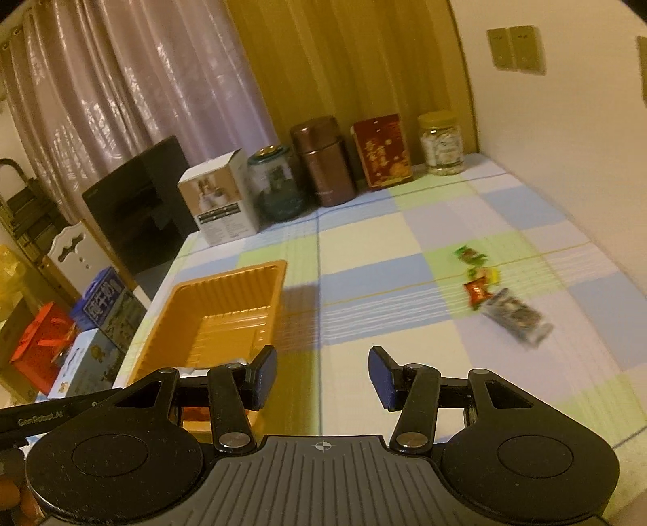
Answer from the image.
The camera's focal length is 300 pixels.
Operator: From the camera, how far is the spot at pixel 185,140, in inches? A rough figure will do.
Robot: Roughly 56 in.
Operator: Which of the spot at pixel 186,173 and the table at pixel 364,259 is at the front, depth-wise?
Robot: The table at pixel 364,259.
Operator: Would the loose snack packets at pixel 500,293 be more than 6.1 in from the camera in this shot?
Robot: Yes.
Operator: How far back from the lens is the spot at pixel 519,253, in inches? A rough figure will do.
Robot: Roughly 15 in.
